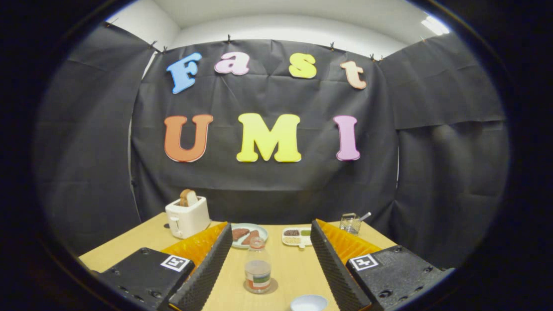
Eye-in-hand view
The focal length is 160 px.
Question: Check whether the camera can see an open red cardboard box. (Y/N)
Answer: N

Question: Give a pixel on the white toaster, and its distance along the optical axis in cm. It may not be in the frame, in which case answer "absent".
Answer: 188,216, 50.1 cm

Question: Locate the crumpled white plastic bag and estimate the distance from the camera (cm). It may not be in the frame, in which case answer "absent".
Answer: absent

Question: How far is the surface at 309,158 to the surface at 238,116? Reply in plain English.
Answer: It comes to 46.2 cm.

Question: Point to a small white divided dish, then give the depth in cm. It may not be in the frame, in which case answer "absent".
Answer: 296,237, 59.8 cm

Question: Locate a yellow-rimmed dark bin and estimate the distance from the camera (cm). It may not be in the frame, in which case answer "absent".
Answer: absent

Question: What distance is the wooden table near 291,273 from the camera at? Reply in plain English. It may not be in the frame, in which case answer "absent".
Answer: About 35.5 cm.

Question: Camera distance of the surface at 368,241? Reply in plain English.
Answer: Roughly 50.8 cm.

